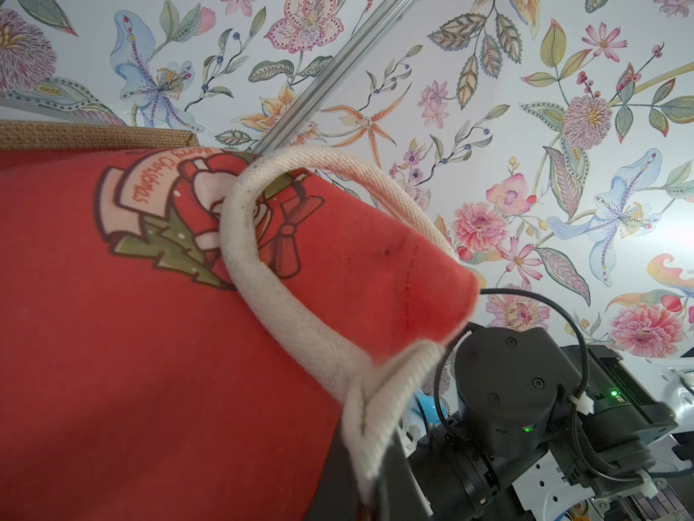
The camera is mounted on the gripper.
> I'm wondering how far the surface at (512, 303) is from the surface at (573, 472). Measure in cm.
53.9 cm
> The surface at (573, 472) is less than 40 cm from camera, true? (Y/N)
Y
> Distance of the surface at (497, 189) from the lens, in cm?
64.5 cm
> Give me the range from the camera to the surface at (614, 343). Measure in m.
0.623 m
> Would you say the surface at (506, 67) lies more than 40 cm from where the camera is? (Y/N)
Y
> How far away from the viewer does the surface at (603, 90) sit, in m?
0.554 m
